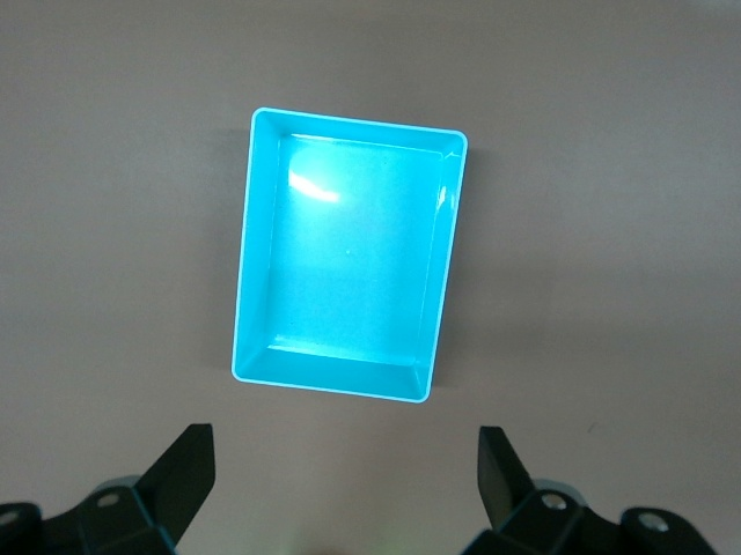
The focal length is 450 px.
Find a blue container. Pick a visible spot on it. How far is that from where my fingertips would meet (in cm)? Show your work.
Where the fingertips would meet: pixel (346, 451), depth ≈ 16.4 cm
Blue container: pixel (351, 202), depth ≈ 60.3 cm
Forward = object depth - fingertip depth = 60.3 - 16.4 = 43.9 cm
Right of the fingertips ≈ -2.0 cm
Down from the fingertips ≈ -16.9 cm
Distance = √(forward² + right² + down²) = √(43.9² + (-2.0)² + (-16.9)²) = 47.1 cm
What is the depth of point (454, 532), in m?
0.68
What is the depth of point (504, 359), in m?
0.64
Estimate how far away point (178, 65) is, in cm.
57.6
